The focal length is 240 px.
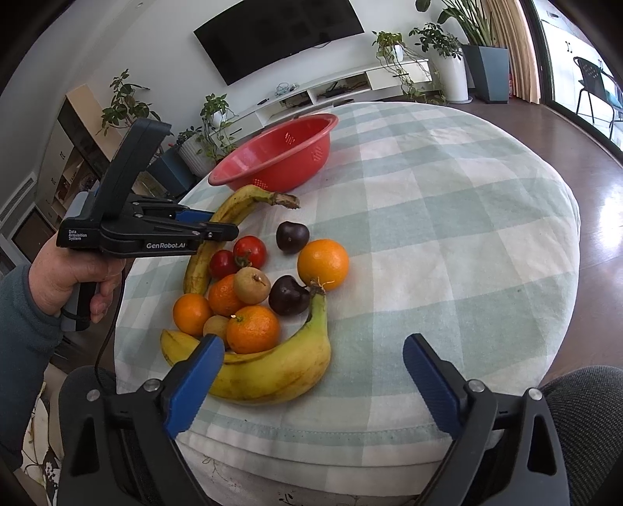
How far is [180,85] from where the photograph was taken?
1.578 meters

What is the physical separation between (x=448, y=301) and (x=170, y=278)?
319 millimetres

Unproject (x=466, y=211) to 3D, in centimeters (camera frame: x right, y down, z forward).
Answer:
(12.8, -4.9, 16.4)

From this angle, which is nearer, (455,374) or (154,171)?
(455,374)

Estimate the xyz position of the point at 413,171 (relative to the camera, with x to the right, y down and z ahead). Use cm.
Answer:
(10.7, -10.5, 22.1)

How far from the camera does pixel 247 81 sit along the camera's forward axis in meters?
1.656

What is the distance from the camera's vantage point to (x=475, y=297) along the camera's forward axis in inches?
4.84

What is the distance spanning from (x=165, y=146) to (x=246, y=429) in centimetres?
287.8

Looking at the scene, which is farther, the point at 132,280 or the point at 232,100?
the point at 232,100

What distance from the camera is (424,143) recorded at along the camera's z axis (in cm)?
25.0

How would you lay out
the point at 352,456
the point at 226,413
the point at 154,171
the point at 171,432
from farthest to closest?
the point at 154,171 > the point at 226,413 > the point at 352,456 > the point at 171,432

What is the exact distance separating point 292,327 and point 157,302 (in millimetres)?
211

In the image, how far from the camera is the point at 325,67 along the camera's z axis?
61.79 inches

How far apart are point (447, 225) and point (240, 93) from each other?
2426mm

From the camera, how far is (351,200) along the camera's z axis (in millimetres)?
230

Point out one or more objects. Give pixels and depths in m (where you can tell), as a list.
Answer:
- grey-blue sleeve (19, 343)
- checked tablecloth (447, 217): 0.170 m

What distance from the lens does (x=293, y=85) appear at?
169.6 cm

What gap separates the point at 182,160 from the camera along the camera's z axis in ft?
6.962
